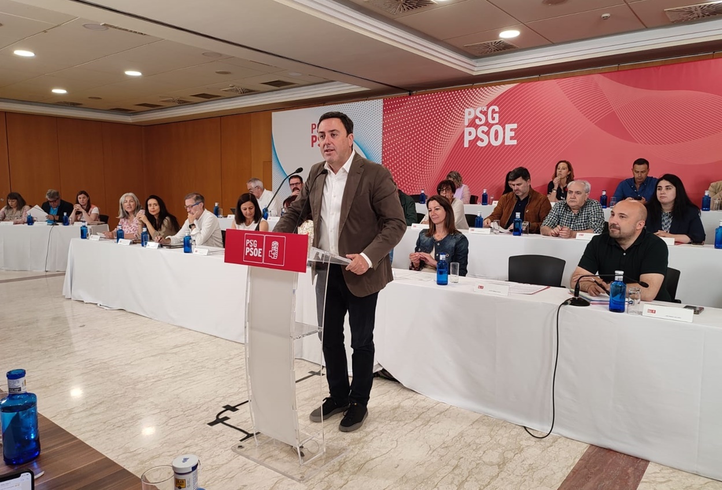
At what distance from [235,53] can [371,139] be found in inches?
112

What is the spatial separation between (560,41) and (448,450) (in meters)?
5.44

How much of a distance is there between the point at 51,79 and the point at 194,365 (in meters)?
6.92

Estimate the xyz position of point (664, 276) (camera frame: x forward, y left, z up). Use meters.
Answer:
(2.51, -1.50, -0.16)

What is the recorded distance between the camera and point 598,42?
594cm

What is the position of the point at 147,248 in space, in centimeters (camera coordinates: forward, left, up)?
(458, 193, -3)

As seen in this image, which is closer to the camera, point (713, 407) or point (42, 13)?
point (713, 407)

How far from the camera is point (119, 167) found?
12.9 metres

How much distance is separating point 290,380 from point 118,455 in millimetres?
957

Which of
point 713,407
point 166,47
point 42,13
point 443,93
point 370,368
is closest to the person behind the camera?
point 713,407

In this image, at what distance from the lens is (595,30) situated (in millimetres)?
5582

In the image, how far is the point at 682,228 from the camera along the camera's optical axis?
4.21 metres

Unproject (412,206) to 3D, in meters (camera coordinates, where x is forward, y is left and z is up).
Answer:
(6.05, -0.61, 0.46)

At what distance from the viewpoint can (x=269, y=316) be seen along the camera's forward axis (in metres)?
2.08

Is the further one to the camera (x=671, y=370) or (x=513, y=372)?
(x=513, y=372)

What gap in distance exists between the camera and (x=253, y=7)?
4414 mm

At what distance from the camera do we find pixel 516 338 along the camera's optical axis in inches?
98.7

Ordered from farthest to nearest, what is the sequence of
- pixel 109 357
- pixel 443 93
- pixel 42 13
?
pixel 443 93
pixel 42 13
pixel 109 357

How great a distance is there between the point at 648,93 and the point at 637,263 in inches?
167

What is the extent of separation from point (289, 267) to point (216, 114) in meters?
10.3

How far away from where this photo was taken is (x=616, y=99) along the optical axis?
6.06m

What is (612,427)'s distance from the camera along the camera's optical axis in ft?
7.45

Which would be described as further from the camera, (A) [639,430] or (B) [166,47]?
(B) [166,47]
